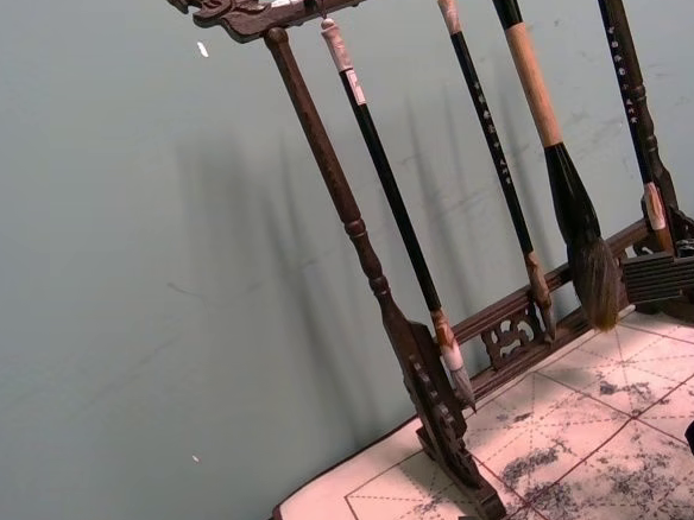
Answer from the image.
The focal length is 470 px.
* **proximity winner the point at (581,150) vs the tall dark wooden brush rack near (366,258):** tall dark wooden brush rack near (366,258)
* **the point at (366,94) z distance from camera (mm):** 365
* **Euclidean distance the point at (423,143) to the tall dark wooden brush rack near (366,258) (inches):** 6.3
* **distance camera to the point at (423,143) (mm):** 387
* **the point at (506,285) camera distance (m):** 0.419
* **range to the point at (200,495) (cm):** 36.2
